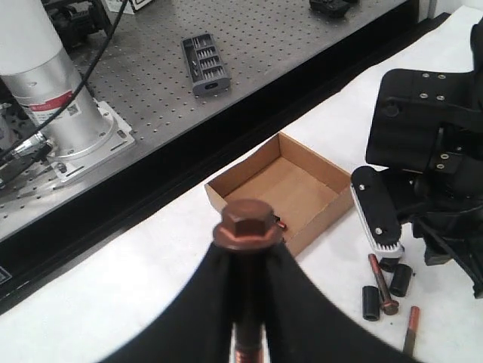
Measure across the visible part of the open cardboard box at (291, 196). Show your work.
Physical span ≈ 15.9 cm
Edge pixels: (237, 164), (334, 222)
Apparent span = sqrt((334 - 237)^2 + (222 - 164)^2) = 113 px
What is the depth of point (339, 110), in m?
0.652
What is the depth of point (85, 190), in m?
0.548
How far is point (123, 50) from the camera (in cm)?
82.3
